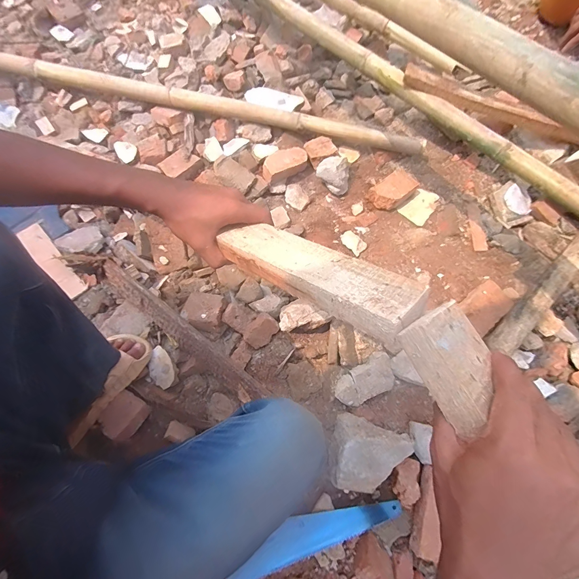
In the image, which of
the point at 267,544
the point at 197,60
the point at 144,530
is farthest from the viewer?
the point at 197,60

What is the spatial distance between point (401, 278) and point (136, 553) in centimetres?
40.5

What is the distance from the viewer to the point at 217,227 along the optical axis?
1.151 feet

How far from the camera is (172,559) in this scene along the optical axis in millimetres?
327

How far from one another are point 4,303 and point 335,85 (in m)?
1.106

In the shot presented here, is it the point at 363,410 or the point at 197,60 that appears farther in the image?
the point at 197,60

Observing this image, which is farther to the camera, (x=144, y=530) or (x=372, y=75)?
(x=372, y=75)

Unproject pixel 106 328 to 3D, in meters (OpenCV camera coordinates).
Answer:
(-0.432, 0.092, 0.716)

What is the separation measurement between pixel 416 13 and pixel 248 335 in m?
0.670

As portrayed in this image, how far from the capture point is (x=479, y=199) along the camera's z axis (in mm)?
874

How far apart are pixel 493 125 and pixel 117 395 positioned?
1.301 meters

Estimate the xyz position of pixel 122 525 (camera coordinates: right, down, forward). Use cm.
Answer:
(-19.1, 27.0, 34.6)

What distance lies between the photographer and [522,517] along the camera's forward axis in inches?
7.00

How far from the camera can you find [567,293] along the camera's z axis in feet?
2.634

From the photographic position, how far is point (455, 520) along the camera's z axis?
0.652ft

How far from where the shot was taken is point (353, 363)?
73.8cm

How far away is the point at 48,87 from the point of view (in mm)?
957

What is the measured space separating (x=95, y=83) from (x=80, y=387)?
37.31 inches

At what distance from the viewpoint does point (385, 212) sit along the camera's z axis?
894mm

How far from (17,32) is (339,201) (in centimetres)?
125.1

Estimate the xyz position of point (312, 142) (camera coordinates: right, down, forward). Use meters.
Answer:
(0.071, -0.445, 0.919)

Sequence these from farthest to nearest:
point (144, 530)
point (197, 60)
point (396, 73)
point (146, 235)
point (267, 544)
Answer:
point (197, 60) → point (396, 73) → point (146, 235) → point (267, 544) → point (144, 530)

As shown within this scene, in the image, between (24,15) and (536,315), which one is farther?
(24,15)
